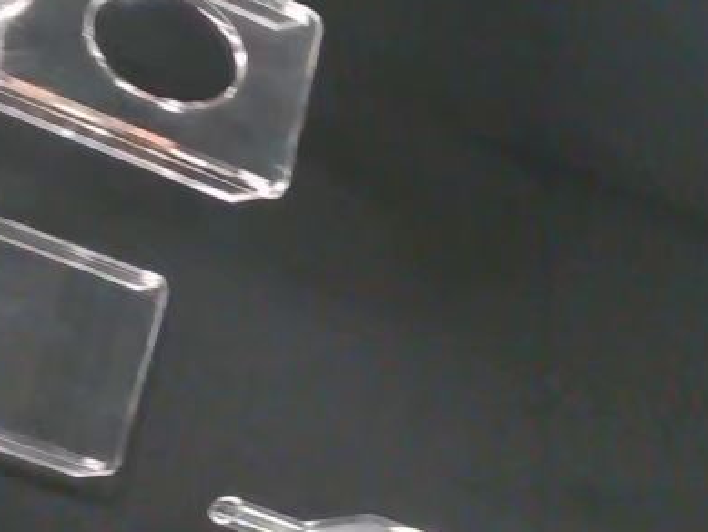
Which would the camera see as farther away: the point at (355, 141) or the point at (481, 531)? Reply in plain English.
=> The point at (355, 141), I'd say.
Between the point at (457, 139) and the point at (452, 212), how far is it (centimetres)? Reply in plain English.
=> roughly 5.3 centimetres
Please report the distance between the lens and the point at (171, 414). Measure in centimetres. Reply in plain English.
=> Around 46.1 centimetres.
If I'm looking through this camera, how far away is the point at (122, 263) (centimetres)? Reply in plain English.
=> About 48.8 centimetres from the camera.
